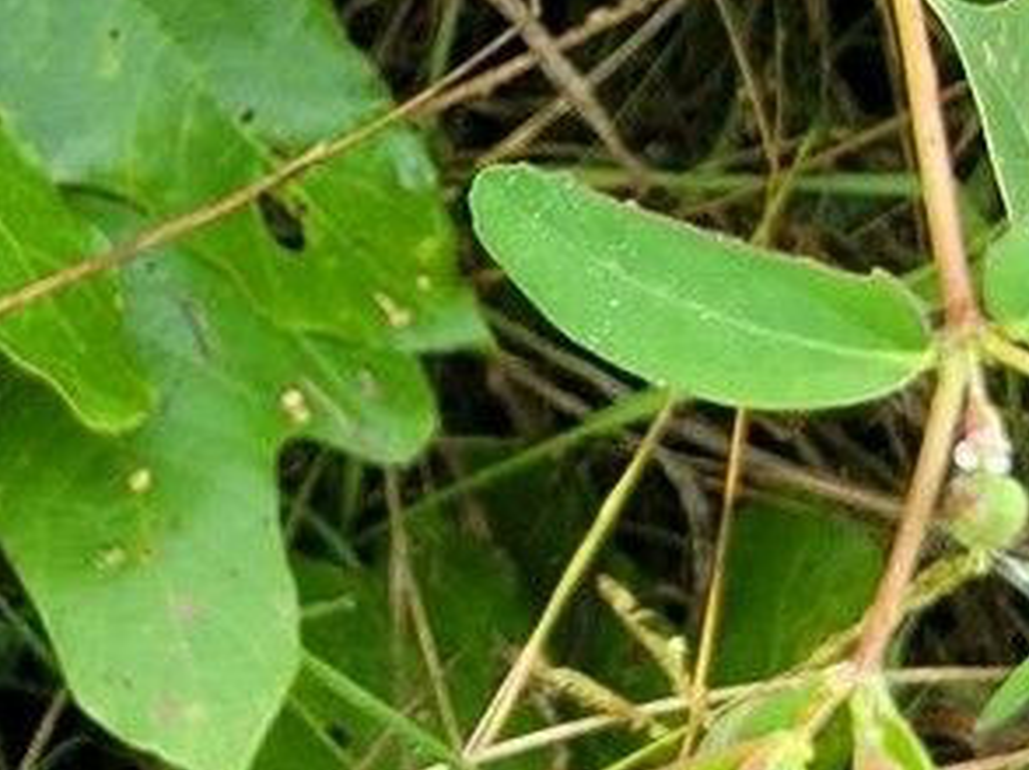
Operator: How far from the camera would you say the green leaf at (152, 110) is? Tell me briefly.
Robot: That's 0.305 metres.
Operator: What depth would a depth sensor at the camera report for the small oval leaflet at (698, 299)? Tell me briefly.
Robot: Roughly 0.225 metres.
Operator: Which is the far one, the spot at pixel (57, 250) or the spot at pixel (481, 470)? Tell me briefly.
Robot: The more distant is the spot at pixel (481, 470).
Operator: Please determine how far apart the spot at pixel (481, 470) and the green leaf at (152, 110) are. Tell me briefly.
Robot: The distance is about 0.051 metres.
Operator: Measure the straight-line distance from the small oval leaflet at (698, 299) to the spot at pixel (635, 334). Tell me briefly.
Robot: Roughly 0.004 metres.
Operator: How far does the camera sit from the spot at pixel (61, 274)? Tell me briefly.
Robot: Estimated at 0.294 metres.
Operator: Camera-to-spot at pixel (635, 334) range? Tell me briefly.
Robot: I'd estimate 0.225 metres.
